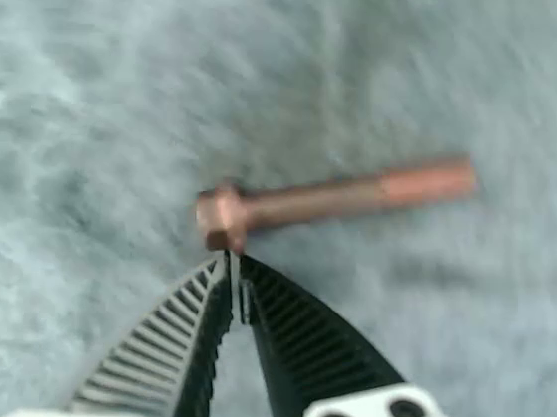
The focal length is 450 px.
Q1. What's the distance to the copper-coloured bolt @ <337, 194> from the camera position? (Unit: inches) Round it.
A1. Around 5 in

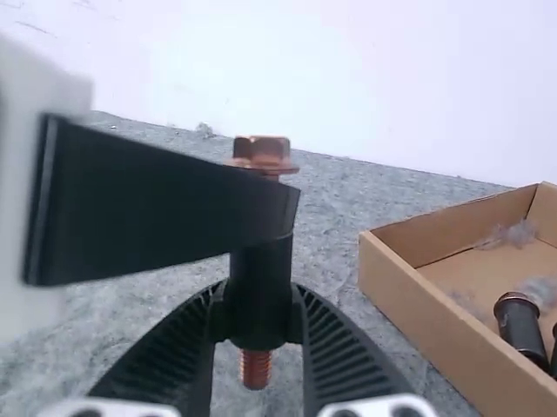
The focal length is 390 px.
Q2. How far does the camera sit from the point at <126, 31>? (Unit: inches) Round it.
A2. Around 21 in

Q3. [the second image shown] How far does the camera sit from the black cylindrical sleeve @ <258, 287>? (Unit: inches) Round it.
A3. Around 5 in

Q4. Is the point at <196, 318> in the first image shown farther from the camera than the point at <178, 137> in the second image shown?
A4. No

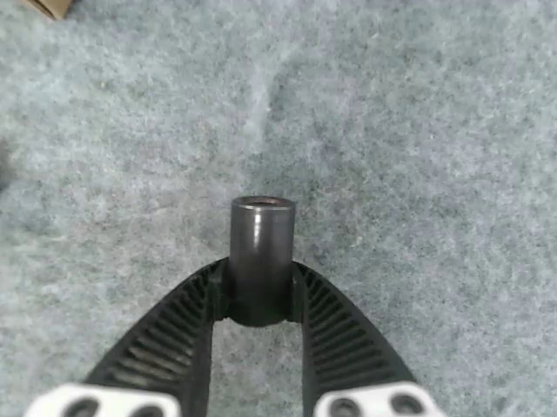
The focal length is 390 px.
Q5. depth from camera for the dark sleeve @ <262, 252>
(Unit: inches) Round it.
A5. Around 5 in

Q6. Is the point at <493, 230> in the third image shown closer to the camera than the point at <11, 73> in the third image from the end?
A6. No

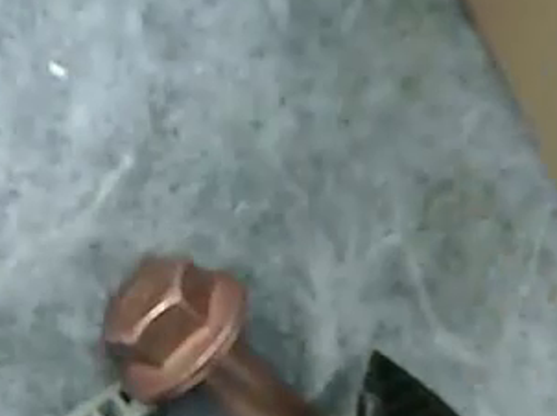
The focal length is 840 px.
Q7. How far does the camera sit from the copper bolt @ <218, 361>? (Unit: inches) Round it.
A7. Around 4 in

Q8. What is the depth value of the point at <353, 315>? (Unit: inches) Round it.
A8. Around 5 in

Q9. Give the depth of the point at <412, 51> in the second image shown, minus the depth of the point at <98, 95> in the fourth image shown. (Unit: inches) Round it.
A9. 12 in

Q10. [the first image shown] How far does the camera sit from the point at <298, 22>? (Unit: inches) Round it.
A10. Around 5 in

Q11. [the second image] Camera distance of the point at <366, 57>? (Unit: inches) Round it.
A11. Around 17 in

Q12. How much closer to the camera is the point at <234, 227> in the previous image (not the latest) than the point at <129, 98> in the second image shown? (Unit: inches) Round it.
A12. 18 in

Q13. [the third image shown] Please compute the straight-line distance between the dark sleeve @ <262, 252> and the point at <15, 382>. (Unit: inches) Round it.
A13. Around 4 in

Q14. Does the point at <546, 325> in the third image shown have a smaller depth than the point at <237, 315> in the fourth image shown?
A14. No

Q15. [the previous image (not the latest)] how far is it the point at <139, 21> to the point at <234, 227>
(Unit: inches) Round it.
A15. Around 3 in

